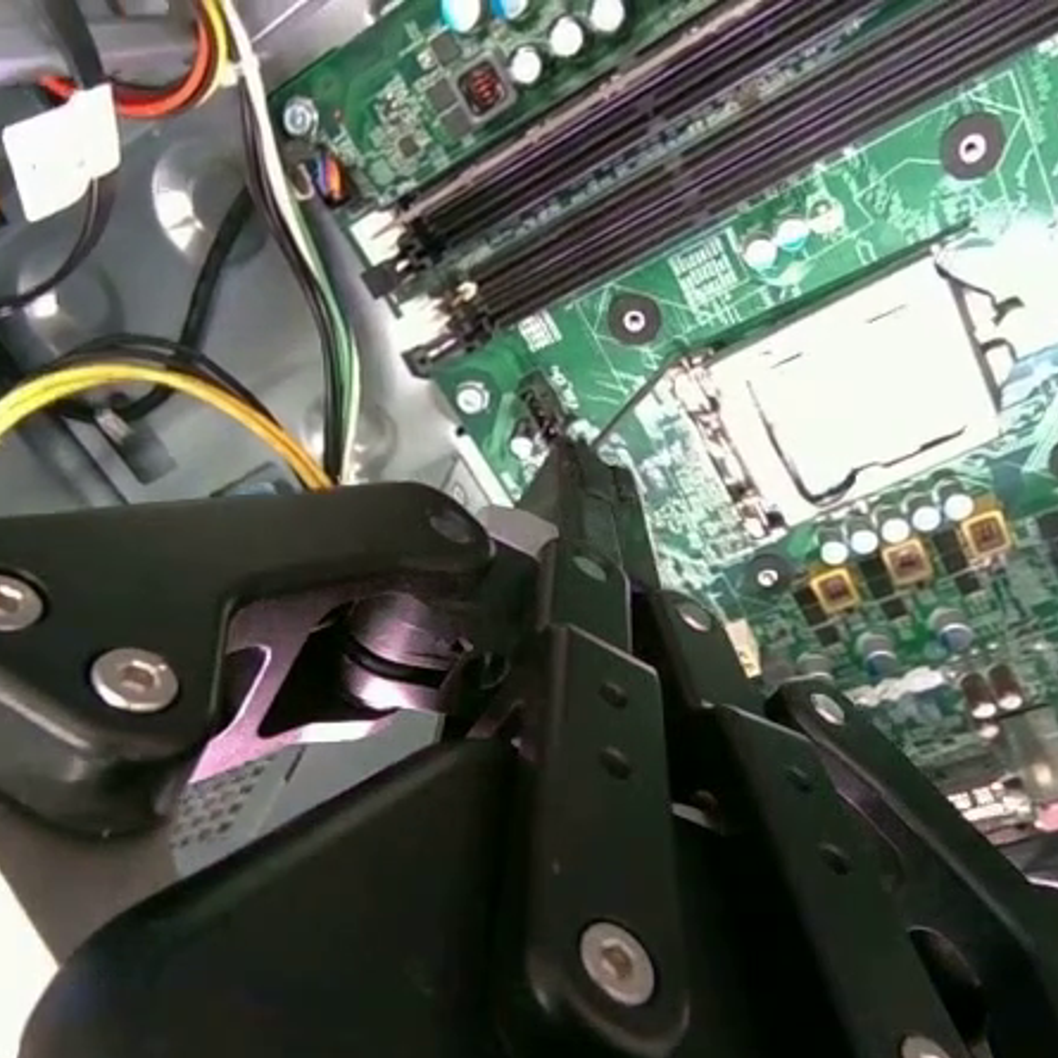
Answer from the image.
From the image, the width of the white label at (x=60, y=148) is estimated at 1.3 centimetres.
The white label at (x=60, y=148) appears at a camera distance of 14.3 centimetres.
